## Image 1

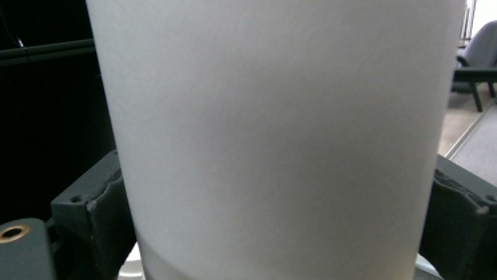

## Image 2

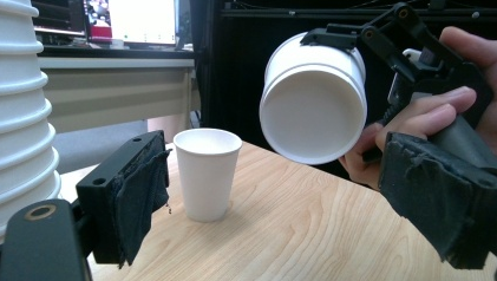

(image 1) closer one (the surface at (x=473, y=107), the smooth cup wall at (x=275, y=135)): The smooth cup wall at (x=275, y=135)
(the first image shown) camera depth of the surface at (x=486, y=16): 3807 millimetres
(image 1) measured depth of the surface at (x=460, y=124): 2486 millimetres
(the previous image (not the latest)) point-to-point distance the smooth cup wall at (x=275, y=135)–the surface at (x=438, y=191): 52 millimetres
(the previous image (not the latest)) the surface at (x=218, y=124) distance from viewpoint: 46 millimetres
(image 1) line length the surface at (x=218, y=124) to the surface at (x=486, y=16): 5129 millimetres
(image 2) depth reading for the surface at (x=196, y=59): 1577 millimetres
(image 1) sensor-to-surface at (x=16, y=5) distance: 739 millimetres
